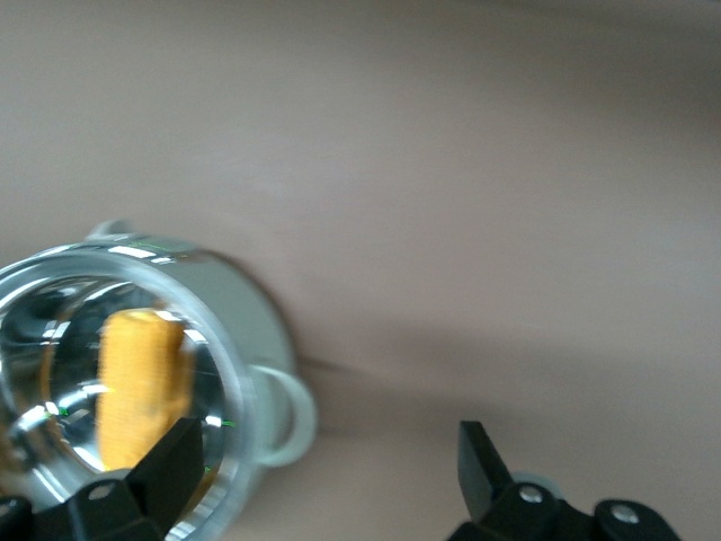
The spot at pixel (368, 253) — depth?
16.3 inches.
I want to know how far the spot at pixel (544, 462) is from the camera.
16.4 inches.
Estimate, in the real 3D scene, the distance from the spot at pixel (368, 253) to the spot at pixel (544, 462).
10.3 inches.
what's the real distance the spot at pixel (455, 34) to the spot at pixel (380, 458)
16.1 inches.
In this picture, how far from the camera is the spot at pixel (643, 437)?
16.2 inches.
Is it the case that the spot at pixel (380, 458) lies farther from the camera than the spot at pixel (189, 504)? (Y/N)
Y.
Say whether the spot at pixel (455, 34) is located less than 9 inches from the camera that shot this. (Y/N)
N.
Any idea how far the spot at pixel (189, 504) is from the spot at pixel (523, 70)?
17.8 inches.
